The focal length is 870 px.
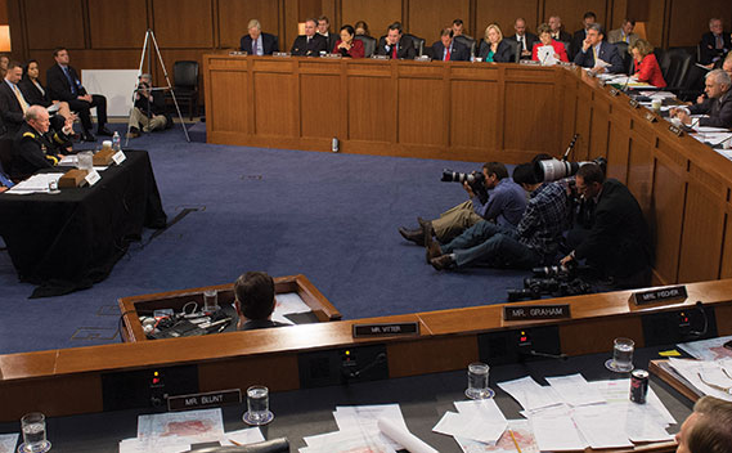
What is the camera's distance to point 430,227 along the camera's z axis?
21.9ft

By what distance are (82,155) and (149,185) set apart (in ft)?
2.70

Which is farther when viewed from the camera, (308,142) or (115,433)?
(308,142)

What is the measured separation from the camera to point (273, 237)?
7122mm

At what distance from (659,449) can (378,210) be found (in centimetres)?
535

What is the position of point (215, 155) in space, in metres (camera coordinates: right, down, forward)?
(-1.78, -0.85, 10.37)

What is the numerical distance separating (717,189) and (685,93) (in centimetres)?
571

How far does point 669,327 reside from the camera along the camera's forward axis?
3389 mm

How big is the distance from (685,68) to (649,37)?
1.26 metres

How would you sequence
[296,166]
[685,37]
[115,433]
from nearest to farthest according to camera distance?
1. [115,433]
2. [296,166]
3. [685,37]

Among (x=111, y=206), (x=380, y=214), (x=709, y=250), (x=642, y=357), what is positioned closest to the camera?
(x=642, y=357)

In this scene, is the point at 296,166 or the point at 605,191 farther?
the point at 296,166

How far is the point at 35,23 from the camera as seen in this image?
45.7 feet

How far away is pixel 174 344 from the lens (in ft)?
10.2

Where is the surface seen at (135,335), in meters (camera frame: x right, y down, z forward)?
(-1.05, 0.50, 4.00)

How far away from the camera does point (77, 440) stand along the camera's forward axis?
2.75 metres

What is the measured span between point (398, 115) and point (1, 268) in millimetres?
5002

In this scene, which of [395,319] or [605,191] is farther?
[605,191]

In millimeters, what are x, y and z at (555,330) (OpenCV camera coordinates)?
(710, 389, 3275)

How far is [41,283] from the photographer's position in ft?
19.9

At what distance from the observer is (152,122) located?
1201 centimetres

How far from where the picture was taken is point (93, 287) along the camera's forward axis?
19.8 ft

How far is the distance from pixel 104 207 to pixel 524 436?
4.39 m
